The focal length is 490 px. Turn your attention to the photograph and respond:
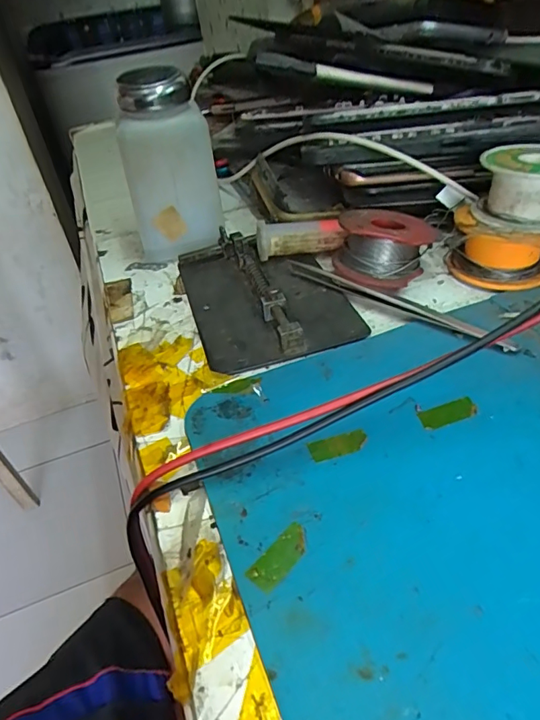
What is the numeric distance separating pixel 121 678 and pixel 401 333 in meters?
0.36

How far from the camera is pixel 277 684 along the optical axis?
0.423 ft

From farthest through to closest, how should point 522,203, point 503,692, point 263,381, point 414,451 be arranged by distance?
point 522,203 → point 263,381 → point 414,451 → point 503,692

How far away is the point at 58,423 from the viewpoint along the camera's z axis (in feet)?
5.04

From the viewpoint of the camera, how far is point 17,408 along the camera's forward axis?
5.143ft

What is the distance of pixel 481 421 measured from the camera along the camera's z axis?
19.1cm

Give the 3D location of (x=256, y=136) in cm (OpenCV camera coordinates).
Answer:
(-1.0, -17.3, 38.1)

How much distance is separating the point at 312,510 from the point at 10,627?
1197 mm

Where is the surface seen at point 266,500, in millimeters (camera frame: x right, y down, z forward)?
(-1, 49, 172)

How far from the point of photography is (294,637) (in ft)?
0.45

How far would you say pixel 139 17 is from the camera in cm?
143.7

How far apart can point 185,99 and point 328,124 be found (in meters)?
0.09

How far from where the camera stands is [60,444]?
1473mm

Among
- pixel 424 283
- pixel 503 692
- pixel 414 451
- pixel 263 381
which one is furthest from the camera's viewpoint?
pixel 424 283

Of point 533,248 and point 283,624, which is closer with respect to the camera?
point 283,624

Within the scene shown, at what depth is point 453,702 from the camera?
12.3 cm

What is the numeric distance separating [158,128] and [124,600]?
0.42 meters

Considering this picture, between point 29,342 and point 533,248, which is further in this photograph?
point 29,342

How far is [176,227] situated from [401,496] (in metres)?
0.21

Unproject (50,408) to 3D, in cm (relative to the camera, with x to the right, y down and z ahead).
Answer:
(-70.7, 15.5, 158.7)

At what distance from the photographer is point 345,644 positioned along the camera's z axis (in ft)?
0.44

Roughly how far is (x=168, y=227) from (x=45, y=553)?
153.7 centimetres

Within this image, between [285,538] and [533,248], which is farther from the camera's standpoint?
[533,248]
